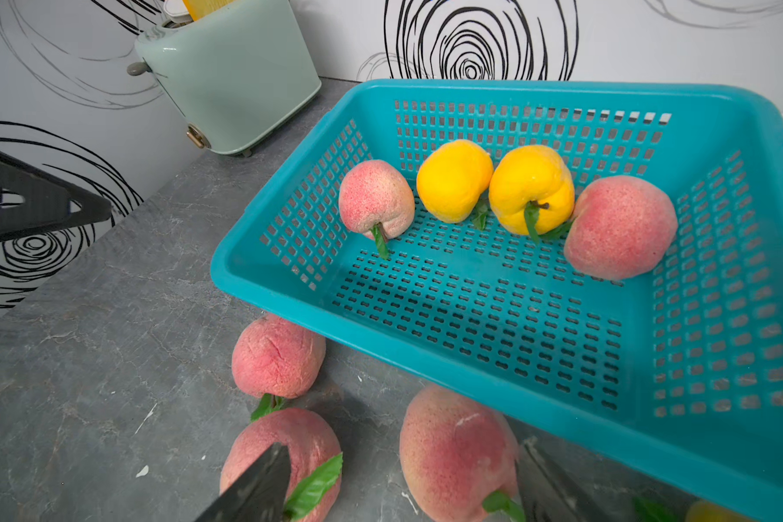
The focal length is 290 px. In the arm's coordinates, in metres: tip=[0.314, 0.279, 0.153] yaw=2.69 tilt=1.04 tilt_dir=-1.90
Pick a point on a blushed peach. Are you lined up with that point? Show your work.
Blushed peach: at (277, 352)
Going straight down, the gripper lands at: (435, 439)
Offset right in the image ≈ -0.116 m
Offset up in the image ≈ 0.053 m
Image right, in the arm's axes = (cos(yaw), sin(yaw)) = (cos(2.69), sin(2.69)) = (-0.900, 0.436)
Image up, in the arm's axes = (-sin(yaw), cos(yaw)) = (-0.436, -0.900)
Move = offset right · image right + offset up · image up = -0.116 · (-0.900, 0.436) + 0.053 · (-0.436, -0.900) = (0.081, -0.098) m
Target = tip + move = (0.314, 0.279) + (0.081, -0.098) = (0.395, 0.181) m
Distance to move = √(0.081² + (-0.098)²) = 0.127 m
Lined up (within 0.02 m)? 0.127 ≥ 0.02, so no
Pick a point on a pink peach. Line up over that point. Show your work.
Pink peach: at (622, 232)
Going straight down, the gripper lands at: (435, 439)
Offset right in the image ≈ 0.141 m
Offset up in the image ≈ 0.123 m
Image right, in the arm's axes = (cos(yaw), sin(yaw)) = (cos(2.69), sin(2.69)) = (-0.900, 0.436)
Image up, in the arm's axes = (-sin(yaw), cos(yaw)) = (-0.436, -0.900)
Move = offset right · image right + offset up · image up = 0.141 · (-0.900, 0.436) + 0.123 · (-0.436, -0.900) = (-0.181, -0.049) m
Target = tip + move = (0.314, 0.279) + (-0.181, -0.049) = (0.133, 0.230) m
Distance to move = √((-0.181)² + (-0.049)²) = 0.188 m
Already lined up (within 0.02 m)? 0.188 ≥ 0.02, so no
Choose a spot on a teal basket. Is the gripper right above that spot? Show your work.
Teal basket: at (671, 366)
Going straight down, the gripper lands at: (435, 439)
Offset right in the image ≈ 0.152 m
Offset up in the image ≈ 0.040 m
Image right, in the arm's axes = (cos(yaw), sin(yaw)) = (cos(2.69), sin(2.69)) = (-0.900, 0.436)
Image up, in the arm's axes = (-sin(yaw), cos(yaw)) = (-0.436, -0.900)
Move = offset right · image right + offset up · image up = 0.152 · (-0.900, 0.436) + 0.040 · (-0.436, -0.900) = (-0.154, 0.030) m
Target = tip + move = (0.314, 0.279) + (-0.154, 0.030) = (0.160, 0.309) m
Distance to move = √((-0.154)² + 0.030²) = 0.157 m
Lined up (within 0.02 m)? 0.157 ≥ 0.02, so no
